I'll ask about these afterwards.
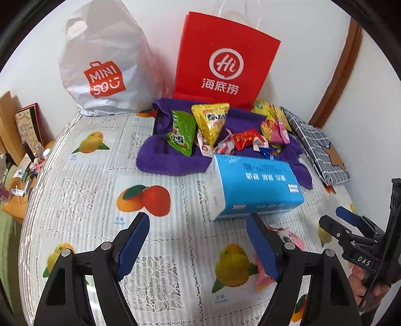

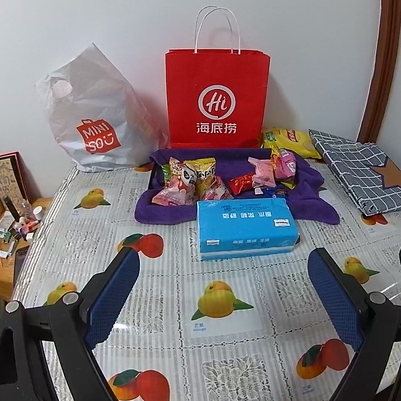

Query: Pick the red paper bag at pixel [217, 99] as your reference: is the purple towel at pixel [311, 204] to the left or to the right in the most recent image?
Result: right
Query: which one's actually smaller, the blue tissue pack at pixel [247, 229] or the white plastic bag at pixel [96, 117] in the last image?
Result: the blue tissue pack
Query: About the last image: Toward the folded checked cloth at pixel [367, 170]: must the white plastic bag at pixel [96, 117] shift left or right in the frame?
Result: right
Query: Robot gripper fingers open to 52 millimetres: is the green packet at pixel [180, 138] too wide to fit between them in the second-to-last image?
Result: nope
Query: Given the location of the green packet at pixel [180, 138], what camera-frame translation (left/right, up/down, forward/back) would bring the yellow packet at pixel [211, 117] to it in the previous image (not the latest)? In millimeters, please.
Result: 55 millimetres left / 38 millimetres down / 8 millimetres forward
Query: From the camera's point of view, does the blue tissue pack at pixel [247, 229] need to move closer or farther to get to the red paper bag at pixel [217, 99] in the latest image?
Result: farther
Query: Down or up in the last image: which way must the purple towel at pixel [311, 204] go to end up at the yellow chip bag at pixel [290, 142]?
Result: up
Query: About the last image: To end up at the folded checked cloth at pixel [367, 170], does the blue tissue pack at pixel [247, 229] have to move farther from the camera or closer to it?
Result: farther
